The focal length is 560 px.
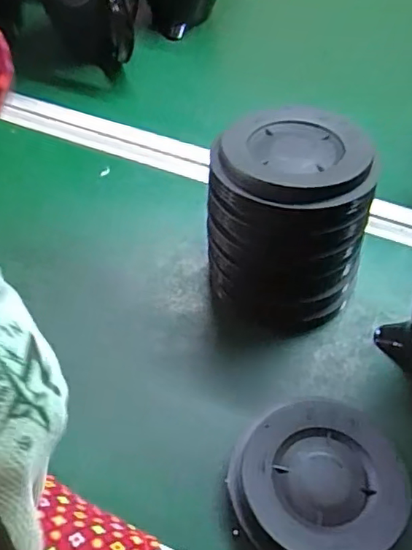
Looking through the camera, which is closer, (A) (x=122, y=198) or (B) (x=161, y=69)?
(A) (x=122, y=198)

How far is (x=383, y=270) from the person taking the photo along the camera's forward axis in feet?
1.66

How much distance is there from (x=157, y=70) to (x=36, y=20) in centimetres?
16.1

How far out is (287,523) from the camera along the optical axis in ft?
1.17

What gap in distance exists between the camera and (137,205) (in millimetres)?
549

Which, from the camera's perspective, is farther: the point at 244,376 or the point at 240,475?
the point at 244,376

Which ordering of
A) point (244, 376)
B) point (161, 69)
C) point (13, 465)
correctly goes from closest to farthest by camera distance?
1. point (13, 465)
2. point (244, 376)
3. point (161, 69)

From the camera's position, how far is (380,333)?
0.47 metres

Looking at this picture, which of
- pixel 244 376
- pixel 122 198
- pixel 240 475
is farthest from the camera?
pixel 122 198

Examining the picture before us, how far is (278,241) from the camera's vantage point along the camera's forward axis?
1.343 feet

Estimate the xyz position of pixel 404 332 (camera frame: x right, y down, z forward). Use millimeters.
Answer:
(159, 46, 461)

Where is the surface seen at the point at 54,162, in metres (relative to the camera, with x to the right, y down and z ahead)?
(-0.155, -0.115, 0.572)

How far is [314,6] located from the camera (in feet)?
3.09

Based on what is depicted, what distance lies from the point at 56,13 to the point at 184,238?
0.34 metres

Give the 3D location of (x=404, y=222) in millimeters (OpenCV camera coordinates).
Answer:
(184, -48, 538)

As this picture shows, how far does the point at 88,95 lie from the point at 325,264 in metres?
0.37

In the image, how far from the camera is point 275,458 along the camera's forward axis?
1.247 feet

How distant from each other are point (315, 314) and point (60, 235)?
0.785 ft

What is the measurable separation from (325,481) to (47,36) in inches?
23.68

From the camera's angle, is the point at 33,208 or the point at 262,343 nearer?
the point at 262,343

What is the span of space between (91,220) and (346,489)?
32.2cm

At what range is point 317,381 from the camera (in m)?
0.44

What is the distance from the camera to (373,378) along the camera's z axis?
45.0cm
